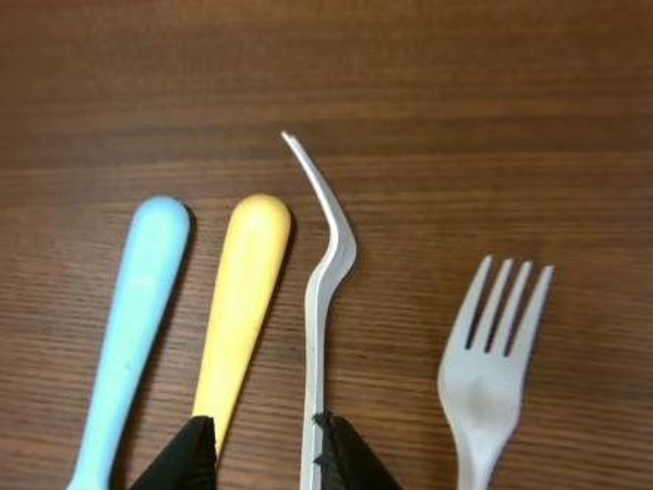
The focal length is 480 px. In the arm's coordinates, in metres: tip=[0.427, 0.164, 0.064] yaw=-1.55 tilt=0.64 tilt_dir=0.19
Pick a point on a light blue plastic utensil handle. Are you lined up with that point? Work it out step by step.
Light blue plastic utensil handle: at (158, 236)
Spot straight below the gripper: (296, 403)
Gap right in the picture ≈ -0.050 m
Gap up in the picture ≈ 0.058 m
Picture right, in the arm's axes = (cos(yaw), sin(yaw)) = (cos(-1.55), sin(-1.55)) = (0.021, -1.000)
Picture up, in the arm's axes = (-sin(yaw), cos(yaw)) = (1.000, 0.021)
Move = gap right × picture right + gap up × picture up = -0.050 × (0.021, -1.000) + 0.058 × (1.000, 0.021) = (0.057, 0.051) m
New position = tip + move = (0.427, 0.164) + (0.057, 0.051) = (0.484, 0.215) m
Length of the move = √(0.057² + 0.051²) = 0.076 m
Lined up (within 0.02 m)? 0.076 ≥ 0.02, so no
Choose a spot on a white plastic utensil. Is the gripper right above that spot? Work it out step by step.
White plastic utensil: at (481, 380)
Spot straight below the gripper: (296, 403)
Gap right in the picture ≈ 0.062 m
Gap up in the picture ≈ 0.009 m
Picture right, in the arm's axes = (cos(yaw), sin(yaw)) = (cos(-1.55), sin(-1.55)) = (0.021, -1.000)
Picture up, in the arm's axes = (-sin(yaw), cos(yaw)) = (1.000, 0.021)
Move = gap right × picture right + gap up × picture up = 0.062 × (0.021, -1.000) + 0.009 × (1.000, 0.021) = (0.010, -0.062) m
New position = tip + move = (0.427, 0.164) + (0.010, -0.062) = (0.437, 0.102) m
Length of the move = √(0.010² + (-0.062)²) = 0.063 m
Lined up (within 0.02 m)? 0.063 ≥ 0.02, so no
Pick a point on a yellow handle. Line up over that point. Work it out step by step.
Yellow handle: at (260, 223)
Spot straight below the gripper: (296, 403)
Gap right in the picture ≈ -0.013 m
Gap up in the picture ≈ 0.062 m
Picture right, in the arm's axes = (cos(yaw), sin(yaw)) = (cos(-1.55), sin(-1.55)) = (0.021, -1.000)
Picture up, in the arm's axes = (-sin(yaw), cos(yaw)) = (1.000, 0.021)
Move = gap right × picture right + gap up × picture up = -0.013 × (0.021, -1.000) + 0.062 × (1.000, 0.021) = (0.062, 0.014) m
New position = tip + move = (0.427, 0.164) + (0.062, 0.014) = (0.489, 0.178) m
Length of the move = √(0.062² + 0.014²) = 0.064 m
Already lined up (within 0.02 m)? 0.064 ≥ 0.02, so no
